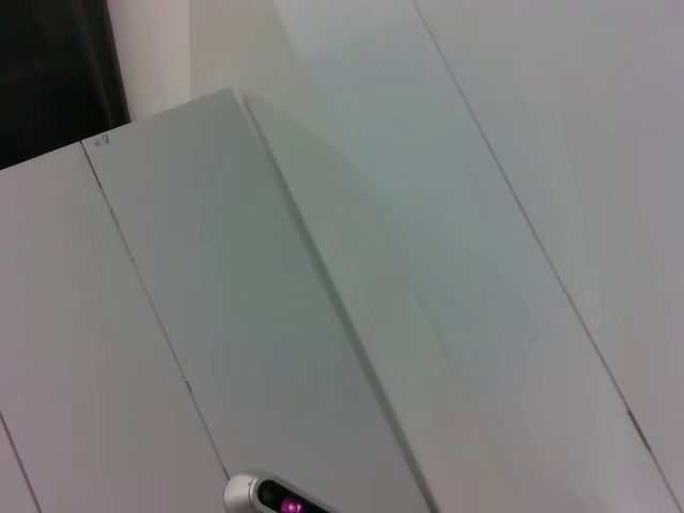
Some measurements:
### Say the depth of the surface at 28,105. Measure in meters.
4.01

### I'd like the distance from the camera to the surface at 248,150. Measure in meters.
1.49

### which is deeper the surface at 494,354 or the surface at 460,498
surface at 460,498

